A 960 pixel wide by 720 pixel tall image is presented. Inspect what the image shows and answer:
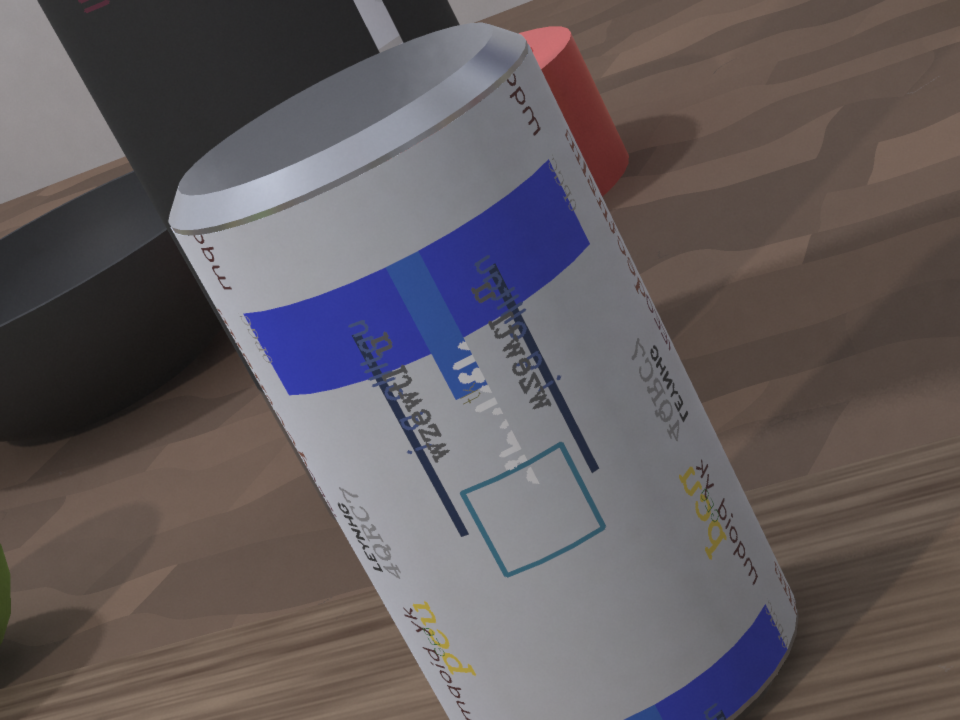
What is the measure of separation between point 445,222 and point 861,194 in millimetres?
267

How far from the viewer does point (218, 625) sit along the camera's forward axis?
1.552 ft

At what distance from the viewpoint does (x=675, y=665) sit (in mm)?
318

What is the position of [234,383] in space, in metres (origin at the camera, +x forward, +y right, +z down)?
(0.648, -0.083, 0.008)

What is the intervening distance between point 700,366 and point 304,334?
19.7 cm

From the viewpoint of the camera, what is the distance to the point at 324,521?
1.644 feet

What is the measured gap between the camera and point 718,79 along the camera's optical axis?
0.71 metres

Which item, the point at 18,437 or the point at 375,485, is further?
the point at 18,437

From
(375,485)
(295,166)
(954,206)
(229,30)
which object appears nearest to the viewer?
(295,166)

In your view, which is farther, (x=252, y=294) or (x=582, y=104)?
(x=582, y=104)

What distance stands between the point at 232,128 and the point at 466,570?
0.16m

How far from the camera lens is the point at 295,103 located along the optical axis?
1.099ft

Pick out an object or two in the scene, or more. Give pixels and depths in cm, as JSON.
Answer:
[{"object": "can", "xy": [488, 390], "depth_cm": 29.9}]

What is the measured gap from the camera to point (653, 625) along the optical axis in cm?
31.5

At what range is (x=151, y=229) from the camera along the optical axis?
0.77m

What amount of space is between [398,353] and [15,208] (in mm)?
945

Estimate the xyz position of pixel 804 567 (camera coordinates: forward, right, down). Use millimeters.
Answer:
(366, 62, 40)

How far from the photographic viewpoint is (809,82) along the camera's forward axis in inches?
25.58
